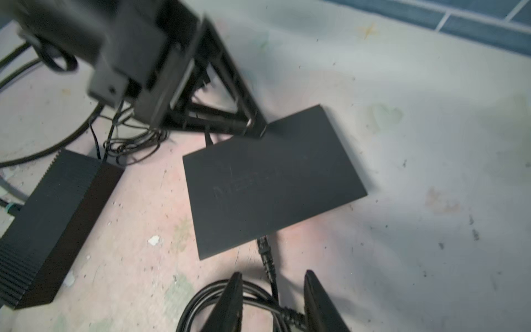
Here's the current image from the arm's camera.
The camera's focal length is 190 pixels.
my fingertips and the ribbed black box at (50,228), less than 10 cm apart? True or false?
False
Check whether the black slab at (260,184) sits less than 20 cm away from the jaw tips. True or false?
True
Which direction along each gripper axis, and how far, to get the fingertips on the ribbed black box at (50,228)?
Left: 21.8 cm, down: 4.2 cm, forward: 8.5 cm
